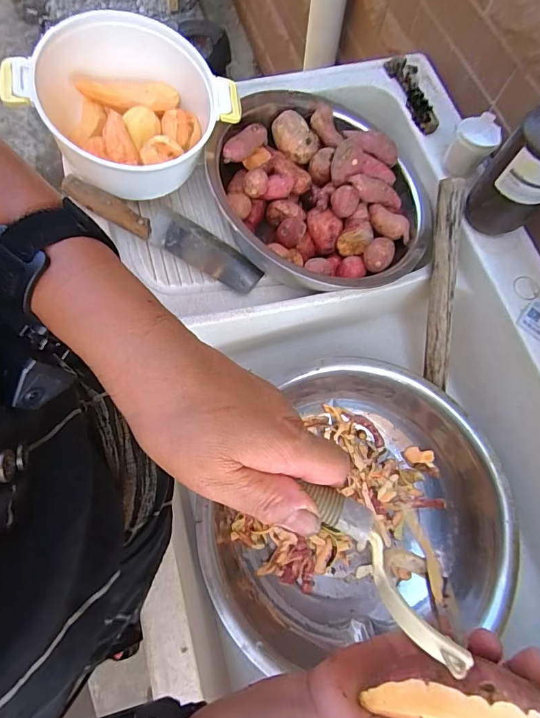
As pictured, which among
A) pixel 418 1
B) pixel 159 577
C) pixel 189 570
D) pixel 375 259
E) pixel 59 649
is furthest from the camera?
pixel 418 1

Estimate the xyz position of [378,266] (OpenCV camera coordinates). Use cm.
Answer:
(15.3, -13.2, 58.1)

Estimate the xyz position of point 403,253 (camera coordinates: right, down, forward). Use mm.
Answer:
(193, -154, 594)

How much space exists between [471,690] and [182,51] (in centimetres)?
67.5

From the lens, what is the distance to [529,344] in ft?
1.758

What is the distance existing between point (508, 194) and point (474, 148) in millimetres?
103

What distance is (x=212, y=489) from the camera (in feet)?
0.598

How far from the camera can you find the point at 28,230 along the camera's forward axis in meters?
0.189

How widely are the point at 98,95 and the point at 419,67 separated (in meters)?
0.512

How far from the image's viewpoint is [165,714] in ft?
0.644

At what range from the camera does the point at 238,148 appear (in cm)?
56.3

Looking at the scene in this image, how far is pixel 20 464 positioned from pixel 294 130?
1.978ft

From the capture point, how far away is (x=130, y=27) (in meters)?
0.498

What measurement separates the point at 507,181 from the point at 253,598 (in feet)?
2.057

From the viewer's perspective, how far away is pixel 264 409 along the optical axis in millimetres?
192

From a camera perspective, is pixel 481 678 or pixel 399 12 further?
pixel 399 12

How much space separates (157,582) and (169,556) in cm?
2.5

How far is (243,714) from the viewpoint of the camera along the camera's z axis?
21.6 cm

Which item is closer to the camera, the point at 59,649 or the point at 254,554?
the point at 59,649

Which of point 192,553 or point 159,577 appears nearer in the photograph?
point 159,577

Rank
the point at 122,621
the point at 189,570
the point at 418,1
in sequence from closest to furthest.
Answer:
the point at 122,621 < the point at 189,570 < the point at 418,1

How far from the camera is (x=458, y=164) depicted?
57.8 cm

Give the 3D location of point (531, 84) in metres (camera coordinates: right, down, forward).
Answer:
(0.336, -0.354, 0.525)
